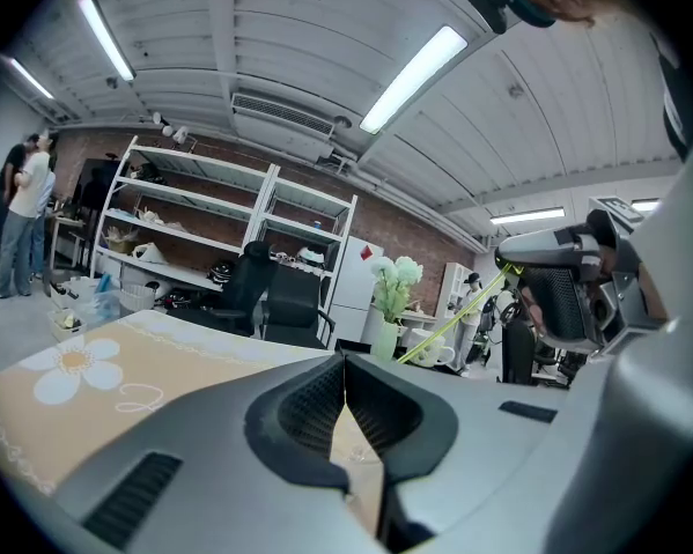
Input: Work out how far the spot at 455,208 is from the camera's viewpoint. I need it in meters. No need to be exact.
Output: 2.8
Input: Work out how far the spot at 322,174 is from the camera's viewpoint. I need it in meters. No need to be exact.
Output: 2.4
Input: Work out how far the spot at 252,205 is from the camera's viewpoint. I need it in meters. No need to be exact.
Output: 2.1
Input: Work out how far the spot at 425,364 is from the camera's viewpoint. I need it in meters. No need to be exact.
Output: 0.4
Input: Work out how far the spot at 209,221 is from the camera's viewpoint. I need it in meters. No need to be exact.
Output: 1.9
Input: Work out how far the spot at 440,362 is from the camera's viewpoint. I need it in meters. No need to be exact.
Output: 0.4
Input: How far back from the lens is the spot at 458,280, in meters? No need to be exact.
Output: 3.4
